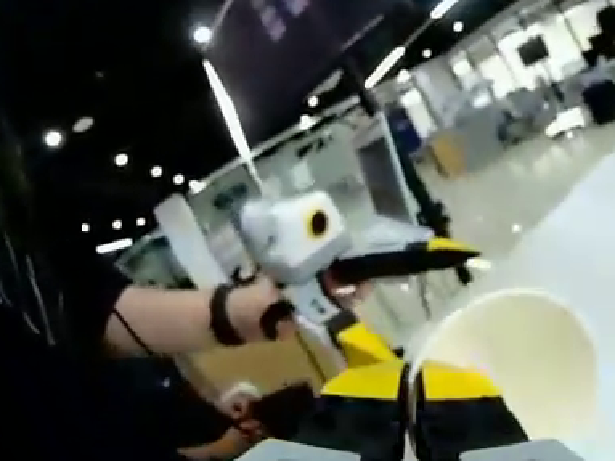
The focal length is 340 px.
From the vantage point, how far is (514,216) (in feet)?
8.872

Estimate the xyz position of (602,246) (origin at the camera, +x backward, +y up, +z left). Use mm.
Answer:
(-431, -37, -508)

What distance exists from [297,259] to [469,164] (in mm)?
5226

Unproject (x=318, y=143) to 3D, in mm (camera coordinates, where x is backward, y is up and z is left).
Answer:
(-5973, 1536, -166)

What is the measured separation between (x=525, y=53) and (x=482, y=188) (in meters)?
2.030

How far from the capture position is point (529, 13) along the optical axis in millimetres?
3759

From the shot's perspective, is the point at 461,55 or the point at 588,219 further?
the point at 461,55

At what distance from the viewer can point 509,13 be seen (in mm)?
4016

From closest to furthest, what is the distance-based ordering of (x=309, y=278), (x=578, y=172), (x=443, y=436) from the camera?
(x=443, y=436)
(x=309, y=278)
(x=578, y=172)

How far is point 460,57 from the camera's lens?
469.3 centimetres

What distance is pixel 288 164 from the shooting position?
5925mm

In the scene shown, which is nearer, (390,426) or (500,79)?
(390,426)

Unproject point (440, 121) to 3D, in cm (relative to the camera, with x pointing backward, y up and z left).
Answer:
(-500.0, 178.4, -209.7)

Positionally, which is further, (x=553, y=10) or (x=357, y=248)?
(x=553, y=10)

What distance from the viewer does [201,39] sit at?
2777 mm

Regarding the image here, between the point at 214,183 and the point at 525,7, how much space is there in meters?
5.970

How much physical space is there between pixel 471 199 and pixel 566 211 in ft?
11.205

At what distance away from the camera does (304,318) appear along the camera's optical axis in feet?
0.838

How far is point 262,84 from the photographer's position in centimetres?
76.7

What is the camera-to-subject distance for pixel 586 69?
118.70 inches

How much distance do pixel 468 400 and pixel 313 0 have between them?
66.6 cm

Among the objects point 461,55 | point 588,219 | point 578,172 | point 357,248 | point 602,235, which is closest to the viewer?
point 357,248

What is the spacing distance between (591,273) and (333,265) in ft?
1.416
